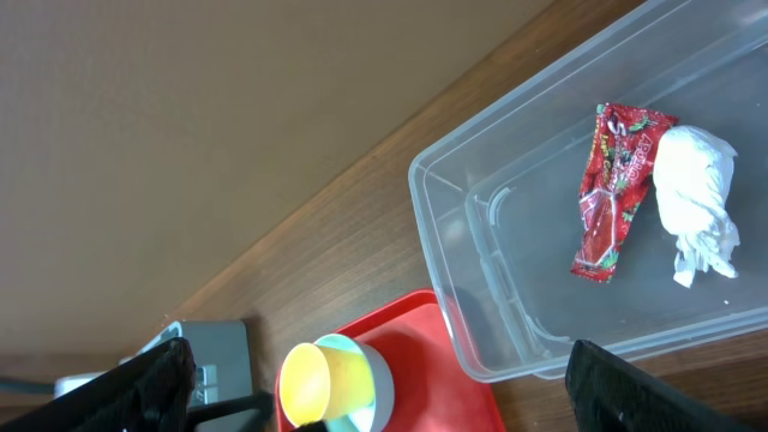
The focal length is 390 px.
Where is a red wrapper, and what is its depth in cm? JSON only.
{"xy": [612, 186], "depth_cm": 29.3}
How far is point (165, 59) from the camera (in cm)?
34.1
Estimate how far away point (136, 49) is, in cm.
32.7
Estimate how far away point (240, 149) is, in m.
0.461
